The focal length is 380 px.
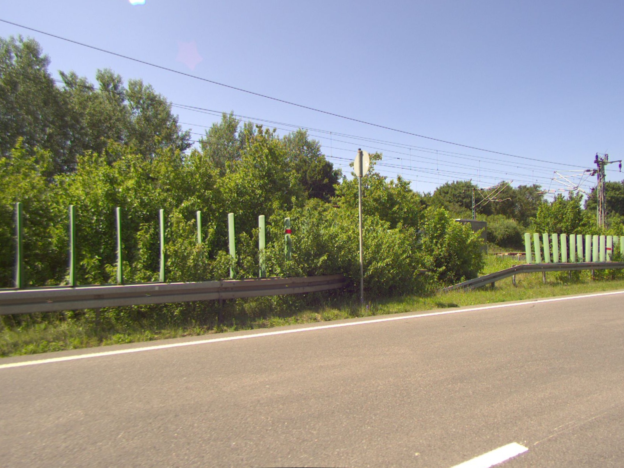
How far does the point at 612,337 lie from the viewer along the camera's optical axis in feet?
20.0

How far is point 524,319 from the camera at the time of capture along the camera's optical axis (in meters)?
7.35

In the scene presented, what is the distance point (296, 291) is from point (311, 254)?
32.4 inches

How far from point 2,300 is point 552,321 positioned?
29.3 ft

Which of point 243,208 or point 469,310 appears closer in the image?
point 469,310

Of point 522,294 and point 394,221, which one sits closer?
point 522,294

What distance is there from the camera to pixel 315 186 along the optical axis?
1844 inches

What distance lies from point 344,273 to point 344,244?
0.68 meters

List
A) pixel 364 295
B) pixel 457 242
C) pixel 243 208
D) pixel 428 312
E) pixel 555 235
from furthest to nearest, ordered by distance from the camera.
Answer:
1. pixel 555 235
2. pixel 457 242
3. pixel 243 208
4. pixel 364 295
5. pixel 428 312

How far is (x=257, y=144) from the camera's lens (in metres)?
10.7

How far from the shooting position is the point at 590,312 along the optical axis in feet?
26.7

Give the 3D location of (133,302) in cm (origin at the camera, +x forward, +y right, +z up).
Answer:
(641, -301, -110)

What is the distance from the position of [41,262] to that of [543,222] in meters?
23.6

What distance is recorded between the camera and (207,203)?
959 cm

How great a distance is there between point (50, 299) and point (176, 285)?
1.76m

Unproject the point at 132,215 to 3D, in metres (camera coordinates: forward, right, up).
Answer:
(8.21, -3.89, 0.38)

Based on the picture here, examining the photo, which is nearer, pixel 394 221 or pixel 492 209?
pixel 394 221

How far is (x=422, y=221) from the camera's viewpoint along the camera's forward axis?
53.3 ft

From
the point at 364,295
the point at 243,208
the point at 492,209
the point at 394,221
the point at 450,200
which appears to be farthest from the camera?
the point at 492,209

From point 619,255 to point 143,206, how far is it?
22285mm

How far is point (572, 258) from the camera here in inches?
695

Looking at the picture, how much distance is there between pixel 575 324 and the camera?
698cm

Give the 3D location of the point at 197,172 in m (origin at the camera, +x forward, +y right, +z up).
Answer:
(9.24, -2.78, 1.41)
